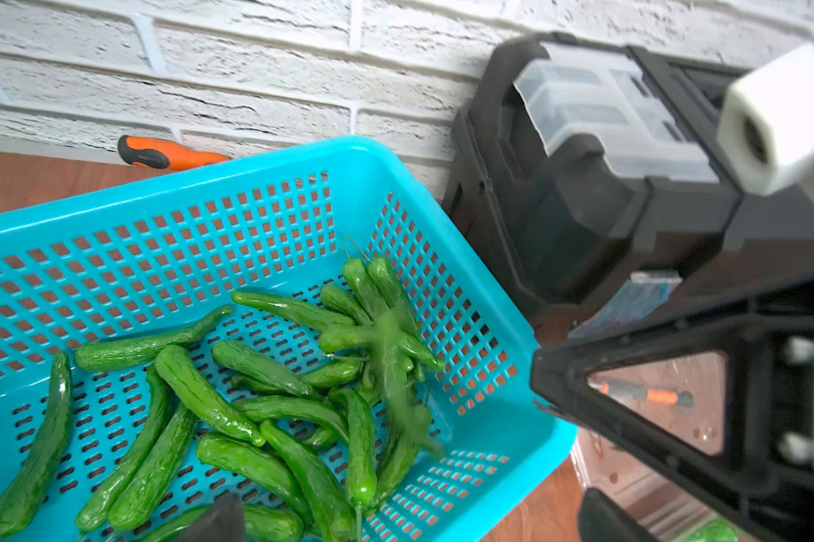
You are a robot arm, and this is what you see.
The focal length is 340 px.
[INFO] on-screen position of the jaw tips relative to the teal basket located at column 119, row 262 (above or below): Below.
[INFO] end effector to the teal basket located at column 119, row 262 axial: 14.7cm.
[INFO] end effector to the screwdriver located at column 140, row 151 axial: 30.7cm.
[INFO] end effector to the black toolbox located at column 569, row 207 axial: 13.3cm.
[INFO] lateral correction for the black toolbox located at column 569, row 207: Right.
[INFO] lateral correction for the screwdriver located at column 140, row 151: Left.
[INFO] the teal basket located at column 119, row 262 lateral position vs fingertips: Left by 19.4cm.
